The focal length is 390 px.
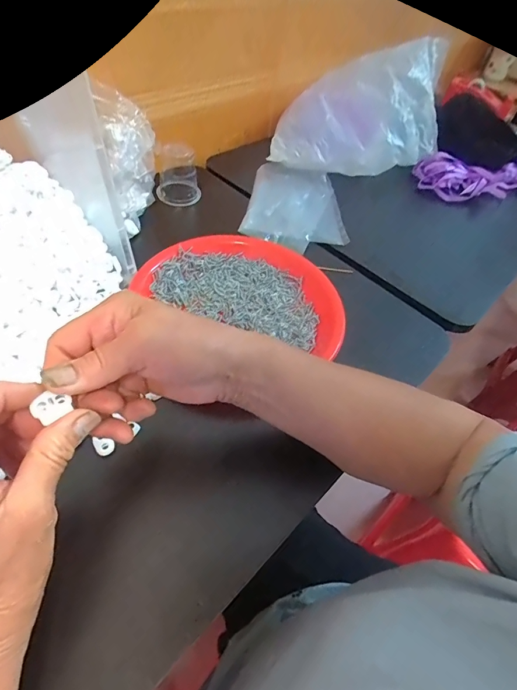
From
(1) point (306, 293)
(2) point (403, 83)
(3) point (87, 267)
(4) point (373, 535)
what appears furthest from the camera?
(4) point (373, 535)

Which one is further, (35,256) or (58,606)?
(35,256)

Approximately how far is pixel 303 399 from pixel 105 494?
0.655 ft

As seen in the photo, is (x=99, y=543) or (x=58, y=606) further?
(x=99, y=543)

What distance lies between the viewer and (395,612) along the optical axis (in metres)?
0.254

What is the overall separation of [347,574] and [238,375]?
1.057ft

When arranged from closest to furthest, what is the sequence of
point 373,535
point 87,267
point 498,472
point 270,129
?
point 498,472 → point 87,267 → point 270,129 → point 373,535

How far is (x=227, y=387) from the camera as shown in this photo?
26.8 centimetres

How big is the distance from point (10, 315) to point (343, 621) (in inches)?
15.13

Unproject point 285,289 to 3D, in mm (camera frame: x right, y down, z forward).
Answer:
(32, -67, 466)

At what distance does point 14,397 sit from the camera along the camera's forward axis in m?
0.207

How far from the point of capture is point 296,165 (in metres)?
0.617

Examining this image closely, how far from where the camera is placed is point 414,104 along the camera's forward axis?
0.640m

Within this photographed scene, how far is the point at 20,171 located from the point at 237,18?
446mm

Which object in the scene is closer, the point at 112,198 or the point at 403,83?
the point at 112,198

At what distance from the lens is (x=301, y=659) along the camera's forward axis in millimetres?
269

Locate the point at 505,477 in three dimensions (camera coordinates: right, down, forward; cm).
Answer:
(16.6, 8.9, 26.0)

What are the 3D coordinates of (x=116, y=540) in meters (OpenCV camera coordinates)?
(-0.121, 0.167, 0.329)

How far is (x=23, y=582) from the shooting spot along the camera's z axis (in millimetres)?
191

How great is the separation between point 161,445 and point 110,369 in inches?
6.10

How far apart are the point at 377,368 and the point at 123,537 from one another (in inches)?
15.39

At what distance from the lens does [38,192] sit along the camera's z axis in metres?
0.416

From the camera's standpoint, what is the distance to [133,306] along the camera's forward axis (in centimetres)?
23.8
